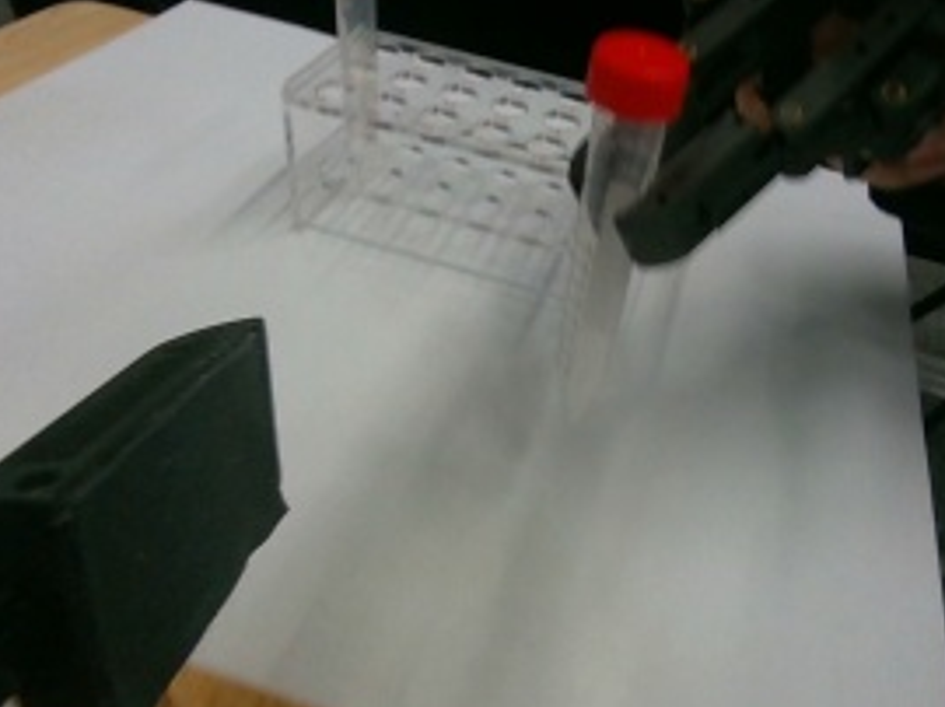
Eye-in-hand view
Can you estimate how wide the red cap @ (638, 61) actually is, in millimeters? 20
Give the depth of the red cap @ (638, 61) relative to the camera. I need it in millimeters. 158
